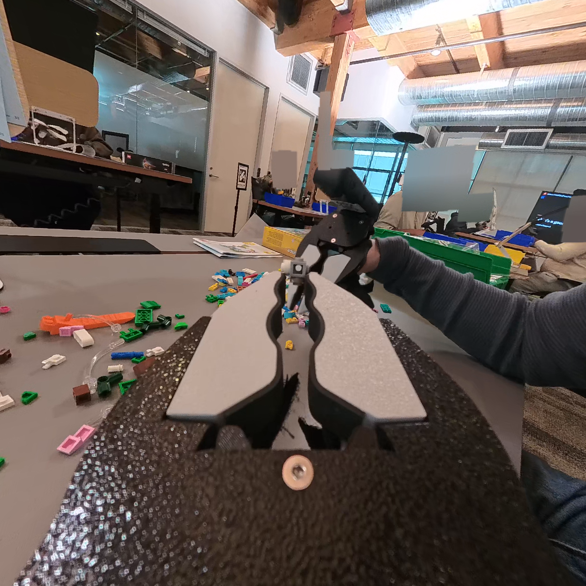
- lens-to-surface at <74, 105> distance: 1.24 meters
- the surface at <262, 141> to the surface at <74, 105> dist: 3.60 meters
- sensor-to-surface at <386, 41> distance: 3.78 meters
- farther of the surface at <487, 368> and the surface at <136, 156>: The surface at <136, 156>
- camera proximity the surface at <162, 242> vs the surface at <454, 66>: The surface at <162, 242>
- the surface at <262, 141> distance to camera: 4.39 meters
